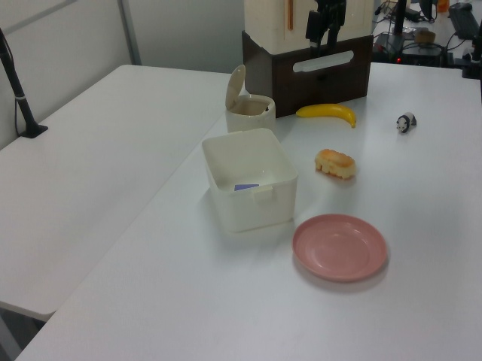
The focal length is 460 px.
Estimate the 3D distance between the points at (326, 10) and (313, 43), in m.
0.074
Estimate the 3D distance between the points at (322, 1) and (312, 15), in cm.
3.8
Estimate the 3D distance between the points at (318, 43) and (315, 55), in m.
0.026
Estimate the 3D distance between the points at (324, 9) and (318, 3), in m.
0.020
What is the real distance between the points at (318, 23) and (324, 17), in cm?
2.9
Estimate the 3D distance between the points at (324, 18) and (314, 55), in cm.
8.2
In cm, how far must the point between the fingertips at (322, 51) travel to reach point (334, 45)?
4.5
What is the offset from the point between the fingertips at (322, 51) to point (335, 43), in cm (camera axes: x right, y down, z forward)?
3.4, -2.4, 2.0
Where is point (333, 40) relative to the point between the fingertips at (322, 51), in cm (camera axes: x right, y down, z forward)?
2.9, -3.3, 1.9
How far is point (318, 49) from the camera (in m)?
1.040
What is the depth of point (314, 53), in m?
1.043
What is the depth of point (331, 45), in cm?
111.7
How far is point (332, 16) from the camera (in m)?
1.020
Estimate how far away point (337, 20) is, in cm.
105.5
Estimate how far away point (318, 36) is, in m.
1.021
